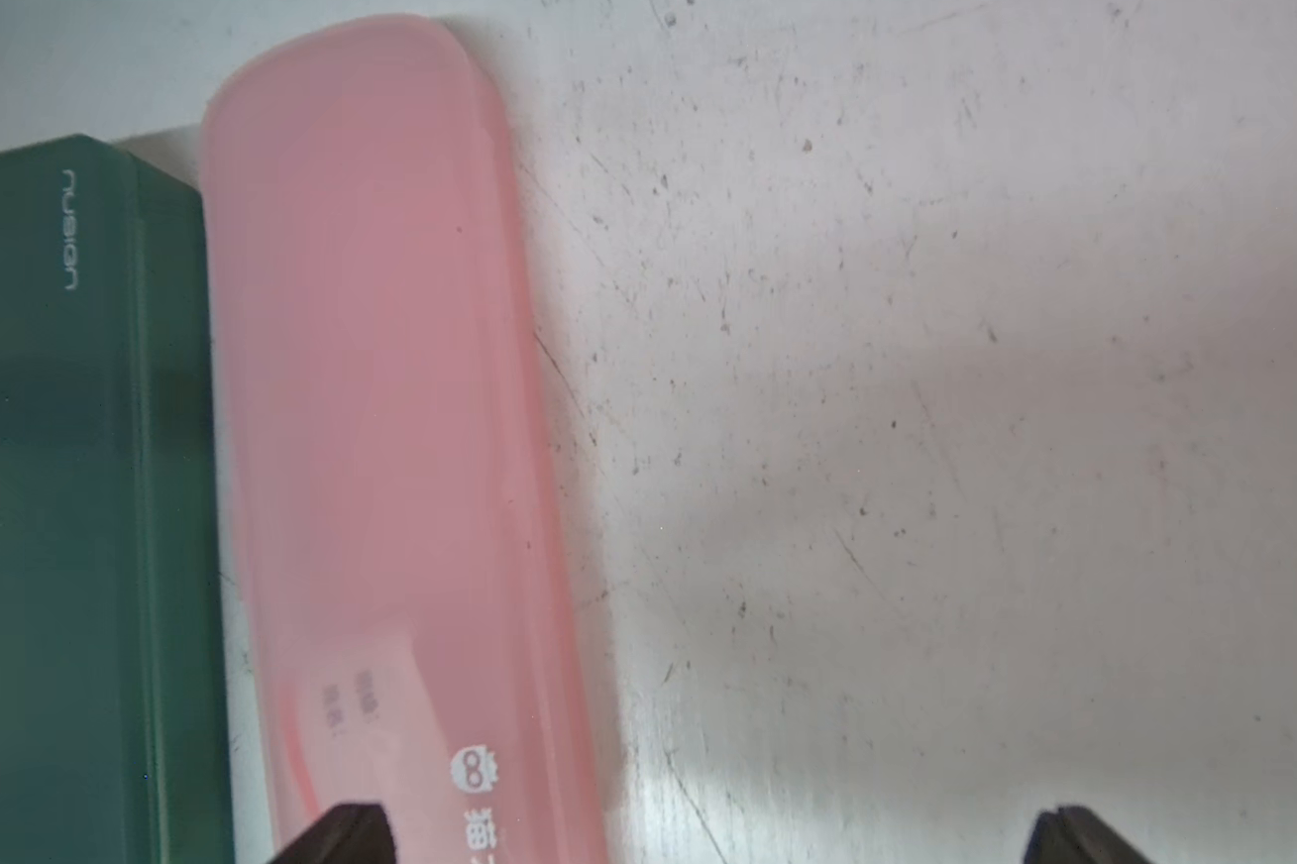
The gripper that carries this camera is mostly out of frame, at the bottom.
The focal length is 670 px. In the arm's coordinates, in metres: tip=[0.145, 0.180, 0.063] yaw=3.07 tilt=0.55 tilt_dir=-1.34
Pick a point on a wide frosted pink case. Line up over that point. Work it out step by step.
Wide frosted pink case: pixel (393, 490)
Spot straight below the gripper: (782, 721)
Gap right in the image: about -0.090 m
Gap up in the image: about 0.049 m
Image right, in the arm's axes = (cos(yaw), sin(yaw)) = (cos(3.07), sin(3.07)) = (-0.997, 0.072)
Image up, in the arm's axes = (-sin(yaw), cos(yaw)) = (-0.072, -0.997)
Move = gap right * image right + gap up * image up = -0.090 * (-0.997, 0.072) + 0.049 * (-0.072, -0.997) = (0.086, -0.055) m
New position = tip + move = (0.145, 0.180) + (0.086, -0.055) = (0.231, 0.125) m
Length of the move = sqrt(0.086^2 + (-0.055)^2) = 0.102 m
Lined up before moving (within 0.02 m)? 0.102 >= 0.02, so no
